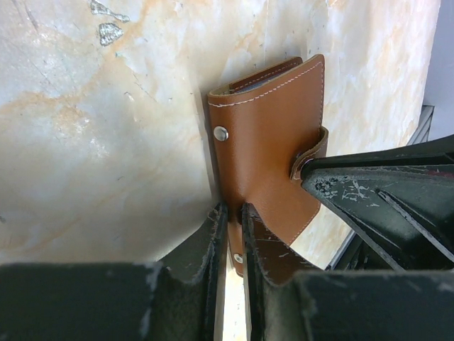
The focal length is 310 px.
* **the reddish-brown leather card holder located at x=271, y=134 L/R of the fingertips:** right
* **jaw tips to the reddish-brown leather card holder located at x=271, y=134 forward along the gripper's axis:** 1 in
